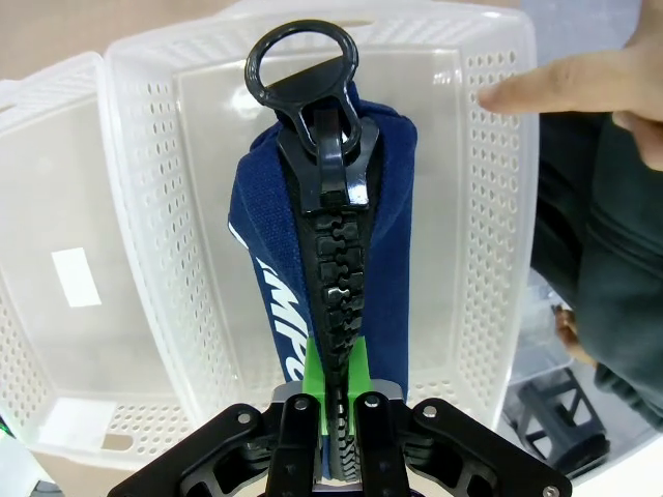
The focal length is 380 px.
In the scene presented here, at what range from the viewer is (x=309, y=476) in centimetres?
7.3

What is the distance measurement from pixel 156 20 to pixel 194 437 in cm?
23.8

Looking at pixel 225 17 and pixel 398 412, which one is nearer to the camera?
pixel 398 412

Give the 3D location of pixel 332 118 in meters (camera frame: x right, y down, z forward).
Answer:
(-0.001, -0.041, 0.108)

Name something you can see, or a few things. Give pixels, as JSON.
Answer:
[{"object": "pouch", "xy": [383, 250]}]

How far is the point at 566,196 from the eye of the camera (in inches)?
12.91

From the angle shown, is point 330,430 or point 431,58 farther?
point 431,58

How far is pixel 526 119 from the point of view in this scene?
170mm

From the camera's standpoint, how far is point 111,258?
9.77 inches

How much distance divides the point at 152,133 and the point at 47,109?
109 mm

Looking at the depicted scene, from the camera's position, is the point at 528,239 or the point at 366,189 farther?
the point at 528,239

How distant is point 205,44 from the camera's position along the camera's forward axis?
161mm

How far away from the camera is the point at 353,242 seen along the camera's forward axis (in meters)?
0.109

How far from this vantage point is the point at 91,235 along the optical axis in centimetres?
24.0

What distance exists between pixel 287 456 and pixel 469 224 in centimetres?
21.5

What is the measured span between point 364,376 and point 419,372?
21.3 cm

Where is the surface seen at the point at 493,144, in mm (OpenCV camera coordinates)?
(94, -67, 204)

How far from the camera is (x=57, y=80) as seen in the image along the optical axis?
5.62 inches
